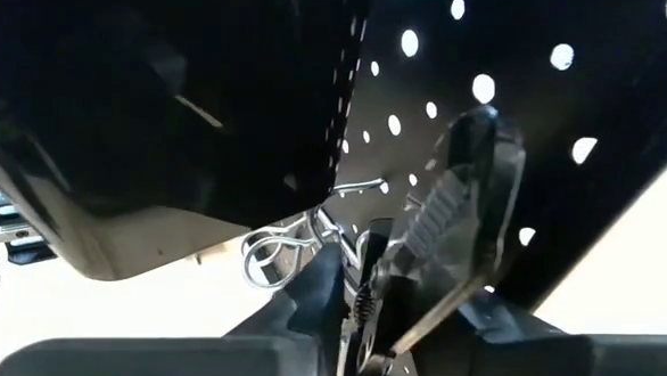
<question>What's the depth to the spot at (x=19, y=262)? Answer in cm.</question>
<answer>24.3 cm.</answer>
<question>How far away does the spot at (x=43, y=317) sit from the point where this was shot? Answer in cm.</question>
<answer>34.1 cm.</answer>
<question>does the spot at (x=145, y=327) sit closer to the lens than the spot at (x=434, y=274) does</question>
<answer>No.</answer>
